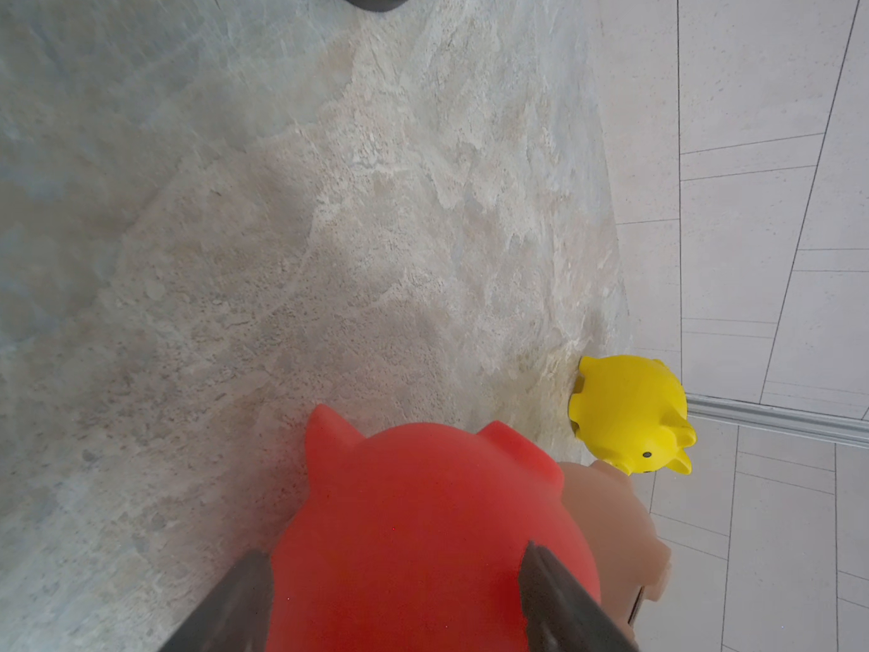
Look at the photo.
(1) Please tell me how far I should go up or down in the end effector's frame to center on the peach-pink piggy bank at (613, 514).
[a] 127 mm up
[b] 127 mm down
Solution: b
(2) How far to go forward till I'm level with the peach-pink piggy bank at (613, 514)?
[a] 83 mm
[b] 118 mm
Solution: b
